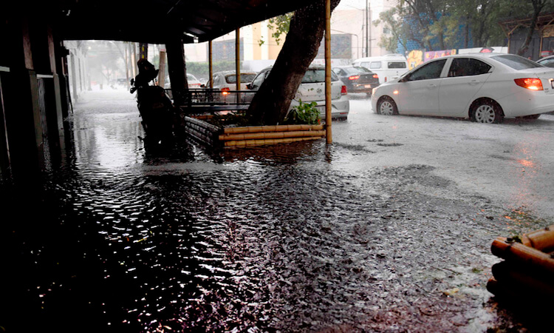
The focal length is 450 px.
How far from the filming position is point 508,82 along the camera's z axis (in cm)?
1085

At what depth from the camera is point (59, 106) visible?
12531 millimetres

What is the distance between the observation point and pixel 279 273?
3059mm

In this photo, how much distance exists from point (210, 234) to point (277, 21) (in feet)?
46.6

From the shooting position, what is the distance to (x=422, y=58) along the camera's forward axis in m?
36.5

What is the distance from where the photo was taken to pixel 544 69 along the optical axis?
11.0m

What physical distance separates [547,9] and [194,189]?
91.7 ft

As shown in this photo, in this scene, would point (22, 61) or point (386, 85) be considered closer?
point (22, 61)

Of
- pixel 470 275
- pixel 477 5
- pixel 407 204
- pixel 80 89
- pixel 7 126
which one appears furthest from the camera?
pixel 80 89

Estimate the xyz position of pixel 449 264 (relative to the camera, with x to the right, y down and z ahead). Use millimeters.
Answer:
(1204, 683, 3160)

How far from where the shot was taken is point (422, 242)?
3.59 metres

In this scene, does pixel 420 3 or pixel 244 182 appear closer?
pixel 244 182

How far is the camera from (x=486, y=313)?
2527 mm

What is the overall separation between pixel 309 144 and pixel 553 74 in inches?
256

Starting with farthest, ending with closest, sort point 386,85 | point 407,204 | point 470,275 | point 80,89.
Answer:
point 80,89
point 386,85
point 407,204
point 470,275

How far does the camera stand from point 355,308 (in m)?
2.60

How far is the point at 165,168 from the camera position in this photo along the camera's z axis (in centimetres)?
666

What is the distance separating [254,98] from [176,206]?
583 centimetres

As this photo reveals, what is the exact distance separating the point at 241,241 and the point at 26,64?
6.49 meters

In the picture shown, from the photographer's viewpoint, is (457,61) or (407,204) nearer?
(407,204)

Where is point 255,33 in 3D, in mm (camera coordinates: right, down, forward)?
(-2807, -17079, 58312)

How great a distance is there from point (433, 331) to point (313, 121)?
7.94 metres

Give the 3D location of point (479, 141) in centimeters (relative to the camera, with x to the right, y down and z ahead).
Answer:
(390, -48, 874)
